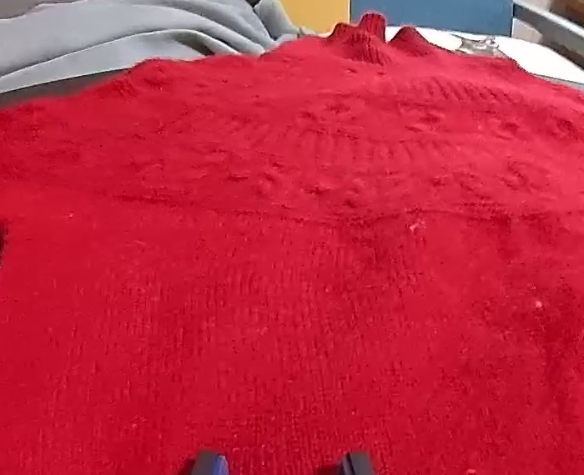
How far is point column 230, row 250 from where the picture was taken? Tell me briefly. From where the picture was taken, point column 230, row 250 is about 0.185 m away.
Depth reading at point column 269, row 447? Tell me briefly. Measured from the camera, point column 269, row 447 is 0.123 m away.
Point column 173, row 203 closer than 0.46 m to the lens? Yes
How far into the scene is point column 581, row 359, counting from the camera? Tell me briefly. Relative to the camera, point column 581, row 359 sits at a depth of 0.150 m.
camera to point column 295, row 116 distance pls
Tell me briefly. Point column 295, row 116 sits 0.277 m from the camera.
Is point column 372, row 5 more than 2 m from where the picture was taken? No
